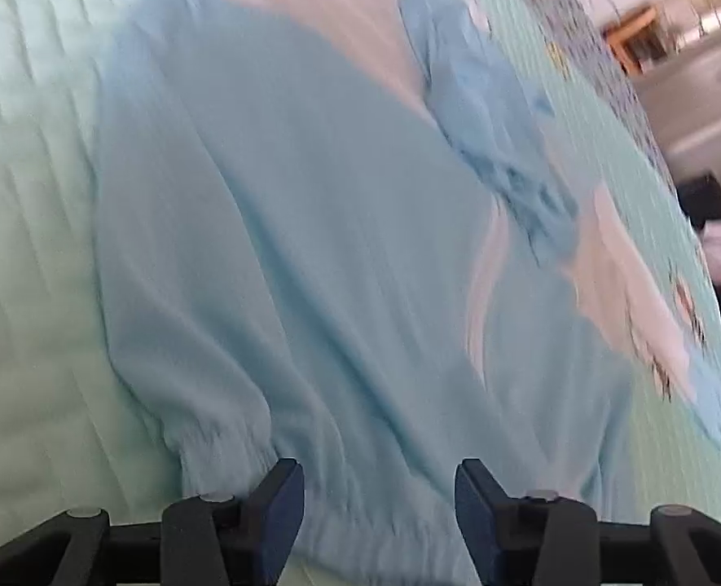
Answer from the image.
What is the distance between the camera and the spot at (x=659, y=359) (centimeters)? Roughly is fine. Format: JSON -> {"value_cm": 58}
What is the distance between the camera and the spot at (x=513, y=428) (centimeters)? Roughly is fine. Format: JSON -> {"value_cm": 28}
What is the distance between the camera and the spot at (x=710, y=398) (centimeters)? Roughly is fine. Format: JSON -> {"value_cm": 70}
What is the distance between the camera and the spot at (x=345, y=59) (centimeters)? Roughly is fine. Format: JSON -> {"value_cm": 31}
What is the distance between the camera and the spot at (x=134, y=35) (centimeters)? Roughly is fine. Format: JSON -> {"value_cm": 21}
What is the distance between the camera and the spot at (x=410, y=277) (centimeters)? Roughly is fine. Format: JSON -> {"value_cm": 27}
